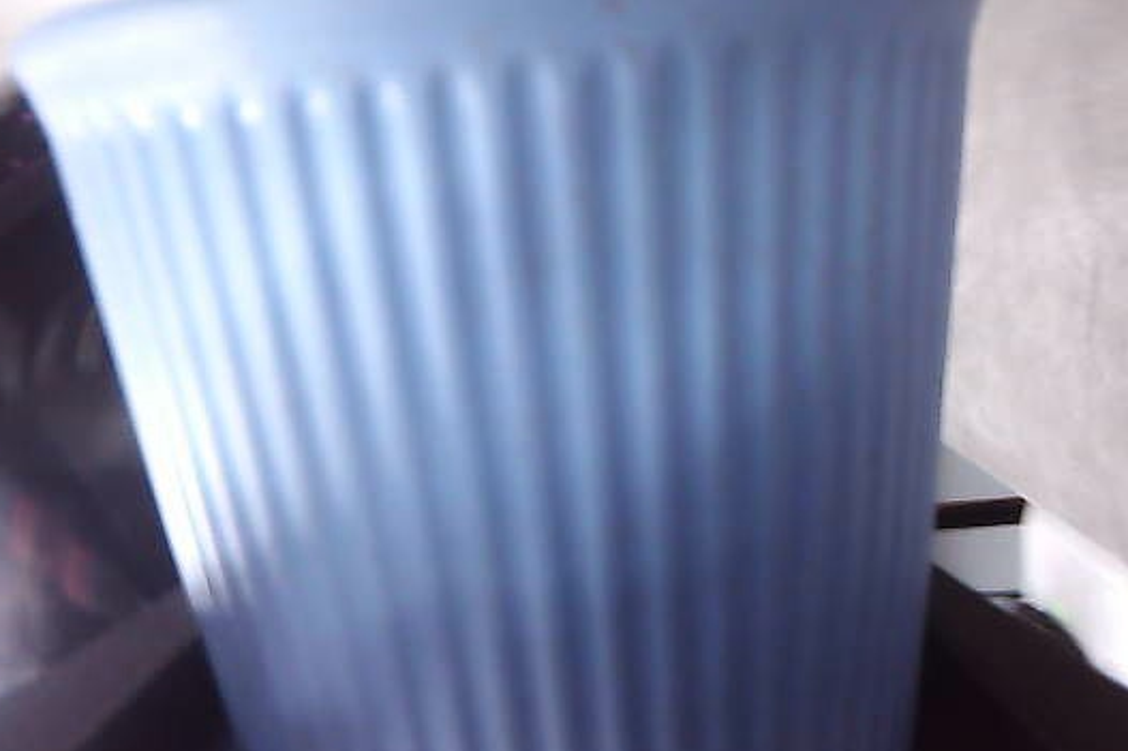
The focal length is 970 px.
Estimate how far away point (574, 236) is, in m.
0.061
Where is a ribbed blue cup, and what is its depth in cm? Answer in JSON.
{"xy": [521, 262], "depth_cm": 6.1}
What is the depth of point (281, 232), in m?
0.062
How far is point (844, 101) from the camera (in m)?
0.063
